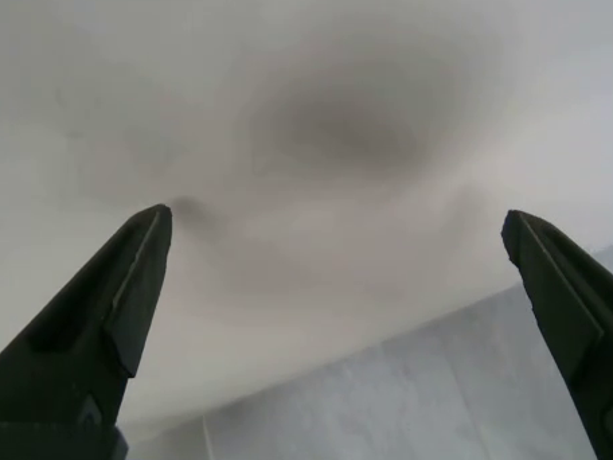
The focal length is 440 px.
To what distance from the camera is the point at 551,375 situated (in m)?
0.574

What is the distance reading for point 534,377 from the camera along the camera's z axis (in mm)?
585

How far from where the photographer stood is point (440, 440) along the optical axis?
2.112 ft

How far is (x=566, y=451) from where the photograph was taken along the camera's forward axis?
0.549m

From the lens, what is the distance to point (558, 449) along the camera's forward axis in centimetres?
55.6

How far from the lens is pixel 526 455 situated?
57.7 cm
